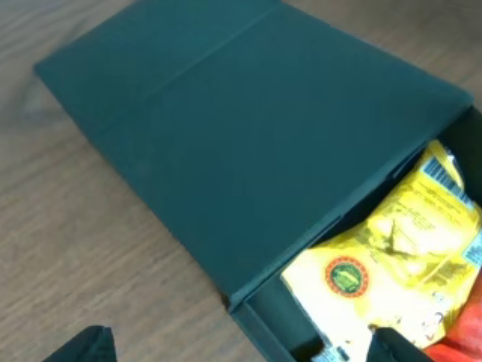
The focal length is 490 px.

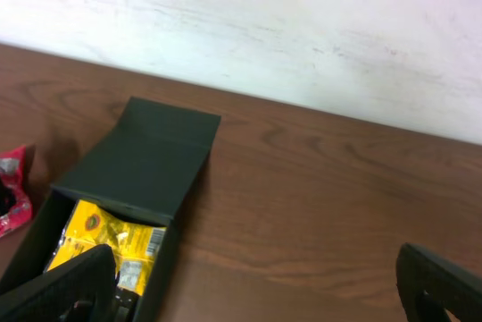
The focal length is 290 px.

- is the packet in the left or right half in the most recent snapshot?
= left
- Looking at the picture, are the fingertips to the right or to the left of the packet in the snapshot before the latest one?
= left
